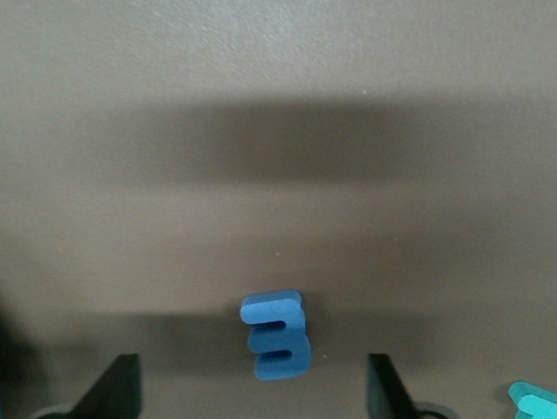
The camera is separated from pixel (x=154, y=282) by 17 cm.
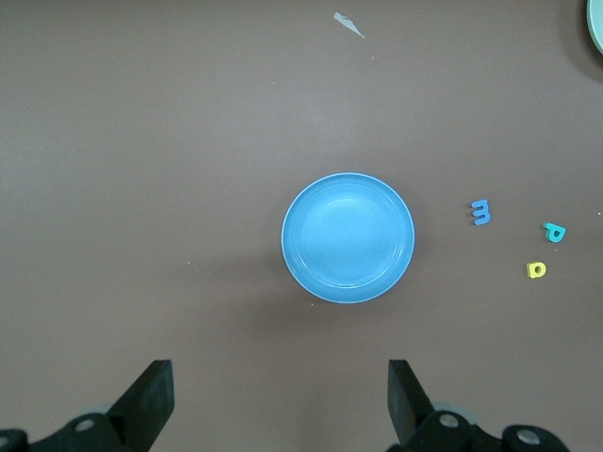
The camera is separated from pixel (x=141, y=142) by 55 cm.
